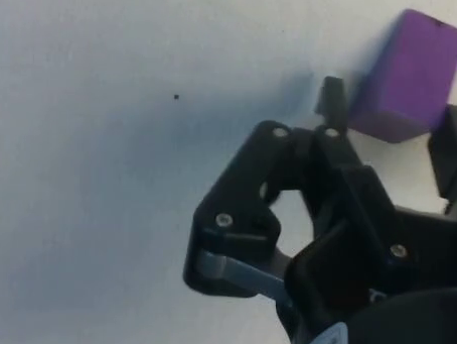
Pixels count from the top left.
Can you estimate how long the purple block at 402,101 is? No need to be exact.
54 mm

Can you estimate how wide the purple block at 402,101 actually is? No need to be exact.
33 mm

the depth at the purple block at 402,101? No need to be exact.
228 mm

